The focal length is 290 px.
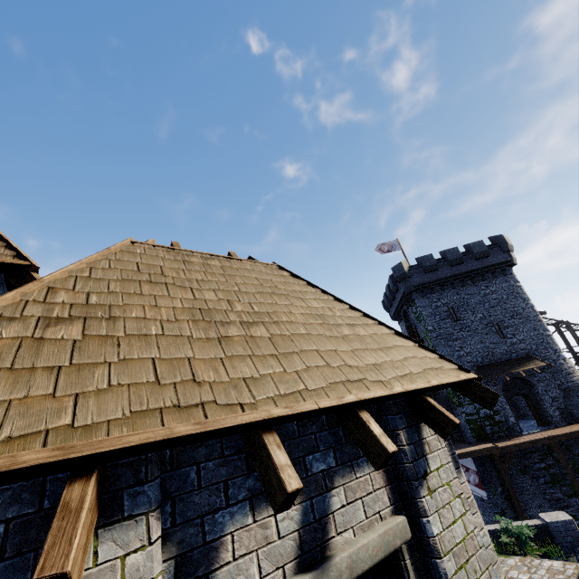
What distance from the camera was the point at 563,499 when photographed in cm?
2062

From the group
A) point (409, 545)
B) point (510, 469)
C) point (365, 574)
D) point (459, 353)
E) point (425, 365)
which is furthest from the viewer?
point (459, 353)

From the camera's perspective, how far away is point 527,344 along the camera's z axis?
25.7 meters

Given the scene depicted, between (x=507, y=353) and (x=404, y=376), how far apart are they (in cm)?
2834

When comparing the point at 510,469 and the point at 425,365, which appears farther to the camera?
the point at 510,469

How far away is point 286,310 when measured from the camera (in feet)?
15.1

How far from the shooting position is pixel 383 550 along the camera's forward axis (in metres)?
2.95

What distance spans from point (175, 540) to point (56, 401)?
1.37 meters

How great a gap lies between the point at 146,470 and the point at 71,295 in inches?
79.3

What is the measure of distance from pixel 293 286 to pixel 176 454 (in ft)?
12.1

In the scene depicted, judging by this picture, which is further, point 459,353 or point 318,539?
point 459,353

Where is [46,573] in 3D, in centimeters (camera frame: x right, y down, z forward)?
(-115, 135, 137)

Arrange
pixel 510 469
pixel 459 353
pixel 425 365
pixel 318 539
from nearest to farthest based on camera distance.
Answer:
1. pixel 318 539
2. pixel 425 365
3. pixel 510 469
4. pixel 459 353

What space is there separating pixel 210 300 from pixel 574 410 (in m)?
31.9

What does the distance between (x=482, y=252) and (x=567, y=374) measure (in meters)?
12.4

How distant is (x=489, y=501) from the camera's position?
21203mm

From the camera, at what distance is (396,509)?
3434mm

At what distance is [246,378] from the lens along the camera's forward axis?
114 inches

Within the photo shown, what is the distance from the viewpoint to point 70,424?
1914mm

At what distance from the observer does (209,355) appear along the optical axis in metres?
2.98

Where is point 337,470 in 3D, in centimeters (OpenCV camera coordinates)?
(54, 203, 324)

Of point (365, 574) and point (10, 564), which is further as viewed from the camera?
point (365, 574)

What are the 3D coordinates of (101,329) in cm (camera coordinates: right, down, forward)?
(-178, 38, 275)
